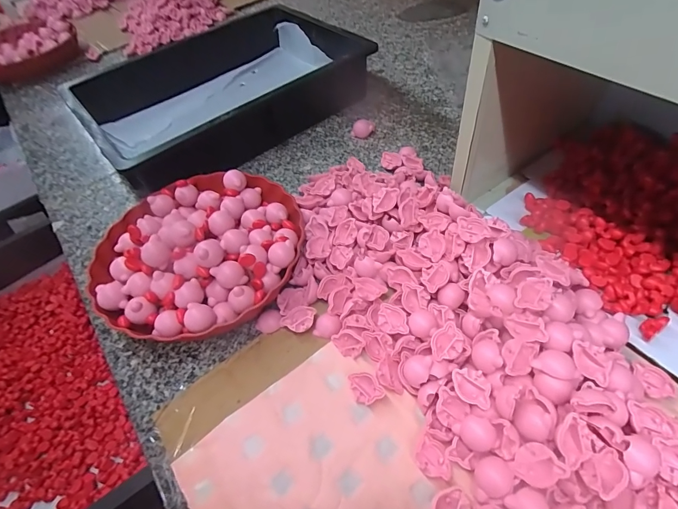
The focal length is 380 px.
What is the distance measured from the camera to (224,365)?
0.397 m

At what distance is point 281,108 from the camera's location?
592 millimetres

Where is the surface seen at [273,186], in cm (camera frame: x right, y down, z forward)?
(-8.3, -8.8, 49.4)

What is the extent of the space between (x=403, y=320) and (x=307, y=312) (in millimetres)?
102

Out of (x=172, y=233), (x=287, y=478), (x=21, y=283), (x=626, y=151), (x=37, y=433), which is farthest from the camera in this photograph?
(x=21, y=283)

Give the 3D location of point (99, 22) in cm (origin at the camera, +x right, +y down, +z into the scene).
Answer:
(-61.4, -59.6, 100.3)

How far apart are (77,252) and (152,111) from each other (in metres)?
0.290

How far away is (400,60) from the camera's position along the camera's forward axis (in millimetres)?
751

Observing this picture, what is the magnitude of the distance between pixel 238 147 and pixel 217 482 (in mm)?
434

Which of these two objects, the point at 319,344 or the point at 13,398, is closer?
the point at 319,344

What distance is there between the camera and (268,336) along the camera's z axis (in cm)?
40.8

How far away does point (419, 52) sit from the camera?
2.492ft

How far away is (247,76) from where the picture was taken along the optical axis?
74.9 cm

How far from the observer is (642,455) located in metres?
0.253

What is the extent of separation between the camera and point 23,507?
55.3cm

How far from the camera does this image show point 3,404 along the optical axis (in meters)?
0.637

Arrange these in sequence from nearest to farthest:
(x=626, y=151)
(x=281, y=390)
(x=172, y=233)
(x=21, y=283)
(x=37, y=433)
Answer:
(x=281, y=390), (x=172, y=233), (x=626, y=151), (x=37, y=433), (x=21, y=283)

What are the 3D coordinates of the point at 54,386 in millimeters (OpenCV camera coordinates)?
(-475, 221, 659)

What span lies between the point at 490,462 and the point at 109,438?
57.5 centimetres

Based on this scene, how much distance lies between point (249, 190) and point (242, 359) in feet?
0.723

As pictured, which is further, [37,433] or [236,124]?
[37,433]

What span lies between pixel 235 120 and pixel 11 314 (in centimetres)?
57.8
